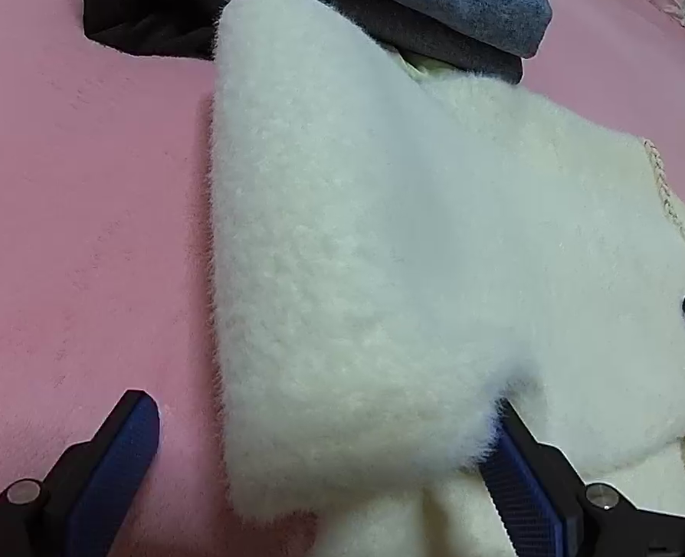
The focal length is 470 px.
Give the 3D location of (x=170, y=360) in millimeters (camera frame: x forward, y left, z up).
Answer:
(150, 57, -28)

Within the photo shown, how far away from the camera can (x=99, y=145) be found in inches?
7.35

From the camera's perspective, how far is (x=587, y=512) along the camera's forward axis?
7.2cm

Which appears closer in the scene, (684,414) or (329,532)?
(329,532)

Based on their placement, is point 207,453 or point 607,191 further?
point 607,191

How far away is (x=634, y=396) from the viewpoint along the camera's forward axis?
180 mm

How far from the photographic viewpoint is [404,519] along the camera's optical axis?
125 mm

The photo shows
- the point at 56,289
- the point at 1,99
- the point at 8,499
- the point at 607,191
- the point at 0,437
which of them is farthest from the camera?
the point at 607,191

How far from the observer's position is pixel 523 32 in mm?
229

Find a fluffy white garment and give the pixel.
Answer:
[388, 253]

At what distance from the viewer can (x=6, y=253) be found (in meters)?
0.147

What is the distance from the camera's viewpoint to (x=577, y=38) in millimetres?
486

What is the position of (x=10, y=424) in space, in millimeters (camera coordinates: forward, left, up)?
(118, 105, -48)

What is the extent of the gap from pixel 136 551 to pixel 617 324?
0.718 ft

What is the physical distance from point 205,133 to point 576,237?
0.620ft

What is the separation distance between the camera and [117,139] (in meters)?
0.192

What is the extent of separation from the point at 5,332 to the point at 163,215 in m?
0.078

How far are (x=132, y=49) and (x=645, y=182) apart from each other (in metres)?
0.347
